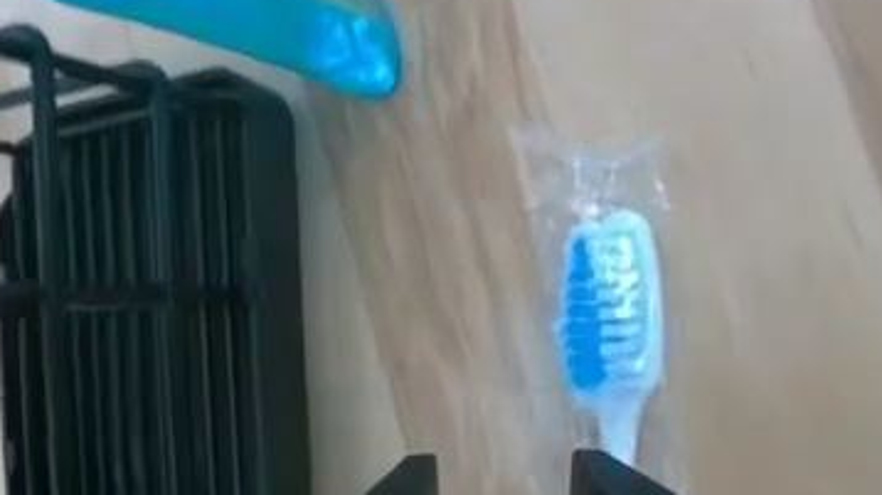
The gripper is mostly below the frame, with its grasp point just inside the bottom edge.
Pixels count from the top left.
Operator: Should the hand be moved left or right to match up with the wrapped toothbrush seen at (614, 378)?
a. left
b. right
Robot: b.
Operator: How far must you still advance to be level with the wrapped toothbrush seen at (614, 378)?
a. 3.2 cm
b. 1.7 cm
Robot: a.
